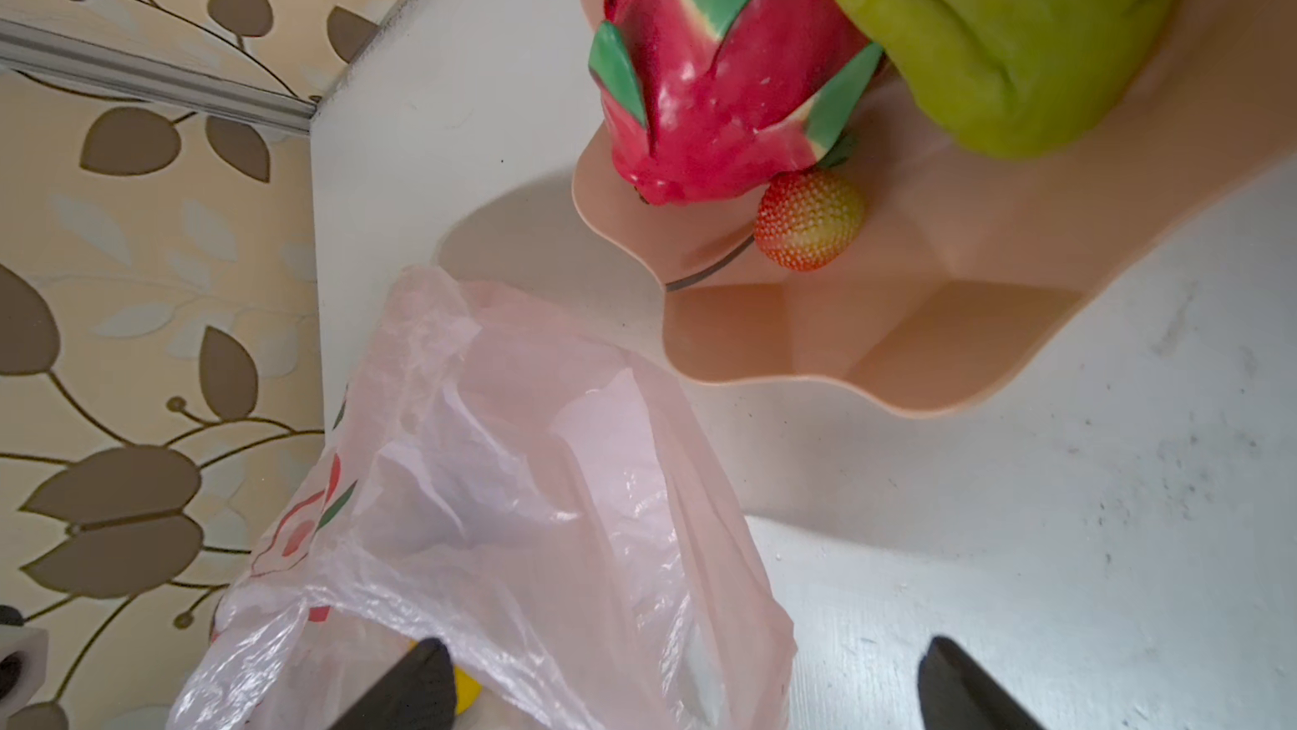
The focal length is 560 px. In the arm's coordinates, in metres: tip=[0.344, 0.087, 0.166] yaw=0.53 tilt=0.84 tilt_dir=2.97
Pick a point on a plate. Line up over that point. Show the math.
Plate: pixel (949, 330)
Spot straight below the gripper: (948, 502)
Offset right in the picture ≈ 0.015 m
Offset up in the picture ≈ 0.059 m
Picture right, in the arm's axes = (cos(yaw), sin(yaw)) = (cos(0.53), sin(0.53)) = (0.863, 0.506)
Picture up, in the arm's axes = (-sin(yaw), cos(yaw)) = (-0.506, 0.863)
Move = offset right × picture right + offset up × picture up = 0.015 × (0.863, 0.506) + 0.059 × (-0.506, 0.863) = (-0.017, 0.059) m
Goal = tip + move = (0.344, 0.087) + (-0.017, 0.059) = (0.327, 0.146) m
Length of the move = √((-0.017)² + 0.059²) = 0.061 m
Lined up before the move (within 0.02 m)? 0.061 ≥ 0.02, so no
